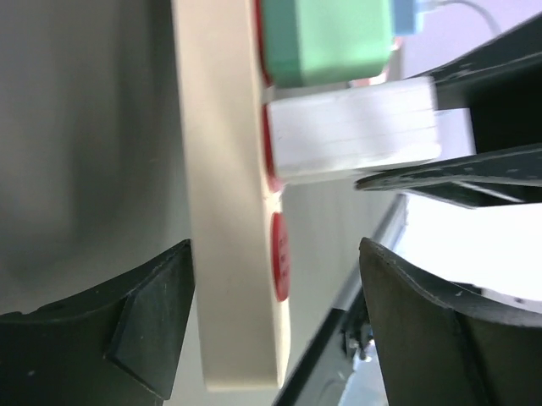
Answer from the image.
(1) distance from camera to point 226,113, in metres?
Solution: Its depth is about 0.115 m.
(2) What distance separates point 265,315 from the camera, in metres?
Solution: It's about 0.115 m away.
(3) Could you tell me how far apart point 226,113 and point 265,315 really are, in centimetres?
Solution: It comes to 7.2 cm.
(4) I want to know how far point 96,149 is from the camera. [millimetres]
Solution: Roughly 134 mm.
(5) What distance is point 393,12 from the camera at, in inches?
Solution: It's about 12.4 in away.
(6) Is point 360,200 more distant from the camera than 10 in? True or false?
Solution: true
